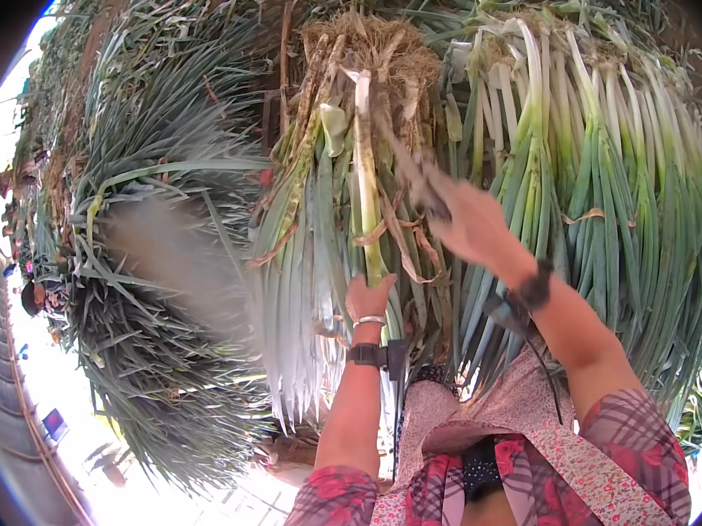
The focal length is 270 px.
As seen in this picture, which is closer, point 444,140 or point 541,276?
point 541,276

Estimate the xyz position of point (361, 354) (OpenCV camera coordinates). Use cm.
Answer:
(1.5, 14.0, 39.9)

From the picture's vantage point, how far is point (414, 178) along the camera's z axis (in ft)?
1.132

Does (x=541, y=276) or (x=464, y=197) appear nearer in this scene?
(x=541, y=276)

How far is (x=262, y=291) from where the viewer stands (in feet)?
1.706

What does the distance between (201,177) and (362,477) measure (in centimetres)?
84.2

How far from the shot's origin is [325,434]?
319mm

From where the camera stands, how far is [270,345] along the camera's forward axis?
56.8 centimetres

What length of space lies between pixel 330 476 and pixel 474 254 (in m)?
0.306

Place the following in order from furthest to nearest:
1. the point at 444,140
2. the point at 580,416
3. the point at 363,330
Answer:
the point at 444,140 → the point at 363,330 → the point at 580,416

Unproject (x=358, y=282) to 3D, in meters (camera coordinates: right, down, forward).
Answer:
(0.014, 0.034, 0.476)

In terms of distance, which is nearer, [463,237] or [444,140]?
[463,237]

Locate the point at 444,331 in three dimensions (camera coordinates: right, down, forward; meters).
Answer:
(0.220, 0.161, 0.599)

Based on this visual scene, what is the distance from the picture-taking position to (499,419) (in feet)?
1.261

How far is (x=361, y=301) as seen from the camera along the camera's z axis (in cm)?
45.3

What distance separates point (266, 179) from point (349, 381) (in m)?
0.530

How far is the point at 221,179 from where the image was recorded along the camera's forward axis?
757 mm

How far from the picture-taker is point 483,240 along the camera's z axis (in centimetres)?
28.3

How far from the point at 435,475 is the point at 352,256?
42.6 cm

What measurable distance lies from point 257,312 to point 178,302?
459mm

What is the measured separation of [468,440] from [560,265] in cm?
36.4

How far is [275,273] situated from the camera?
519mm

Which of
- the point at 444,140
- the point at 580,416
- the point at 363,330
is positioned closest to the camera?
the point at 580,416
